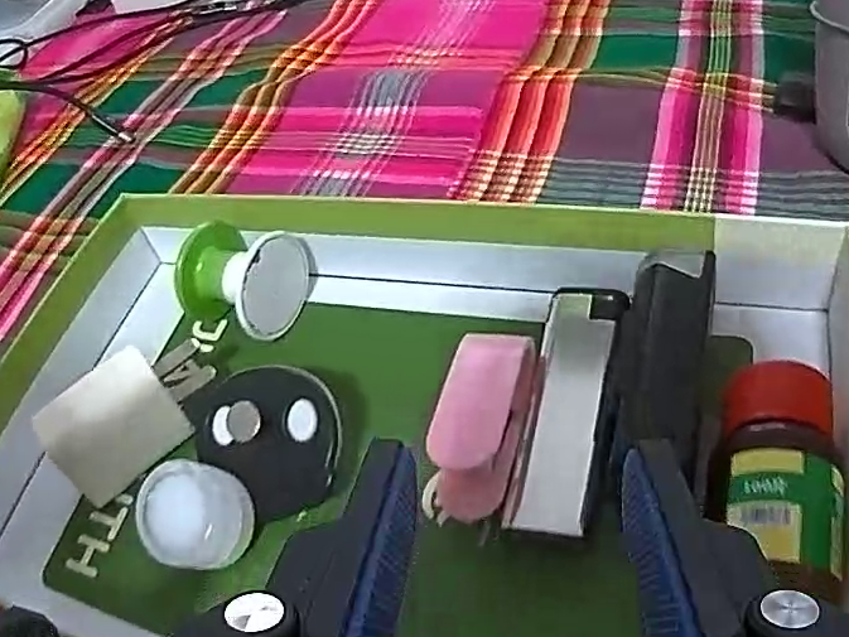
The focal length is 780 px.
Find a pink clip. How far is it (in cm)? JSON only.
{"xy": [492, 381], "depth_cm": 18.6}
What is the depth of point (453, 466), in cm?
17.0
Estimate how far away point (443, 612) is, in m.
0.169
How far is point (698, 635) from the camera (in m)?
0.074
